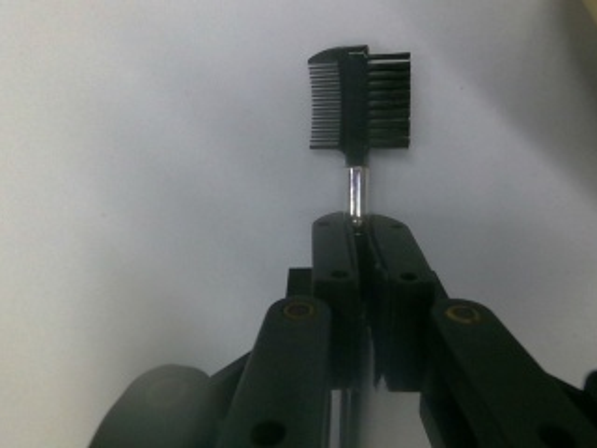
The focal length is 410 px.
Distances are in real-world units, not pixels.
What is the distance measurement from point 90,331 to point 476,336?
11.3 centimetres

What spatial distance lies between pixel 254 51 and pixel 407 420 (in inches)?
4.28

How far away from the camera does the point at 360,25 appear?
0.316 feet

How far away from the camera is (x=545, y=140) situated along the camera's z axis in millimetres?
97

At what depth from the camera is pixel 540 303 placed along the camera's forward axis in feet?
0.34

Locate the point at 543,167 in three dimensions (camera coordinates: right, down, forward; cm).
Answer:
(6.2, -1.4, 9.8)

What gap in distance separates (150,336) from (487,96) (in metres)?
0.12

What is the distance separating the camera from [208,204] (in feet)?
0.38

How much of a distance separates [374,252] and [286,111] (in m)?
0.05

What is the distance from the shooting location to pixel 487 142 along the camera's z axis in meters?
0.10

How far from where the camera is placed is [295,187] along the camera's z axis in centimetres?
11.0

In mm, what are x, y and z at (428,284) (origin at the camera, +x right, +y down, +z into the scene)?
(22, 10, 69)

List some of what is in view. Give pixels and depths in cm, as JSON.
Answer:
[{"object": "comb-brush", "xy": [359, 101], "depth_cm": 8.7}]

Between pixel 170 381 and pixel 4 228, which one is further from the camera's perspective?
pixel 4 228

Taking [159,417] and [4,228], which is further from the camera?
[4,228]

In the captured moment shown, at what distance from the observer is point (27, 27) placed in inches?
4.59

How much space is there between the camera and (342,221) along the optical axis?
9.3 cm

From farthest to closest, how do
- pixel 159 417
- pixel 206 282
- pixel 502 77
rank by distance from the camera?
pixel 206 282 → pixel 502 77 → pixel 159 417
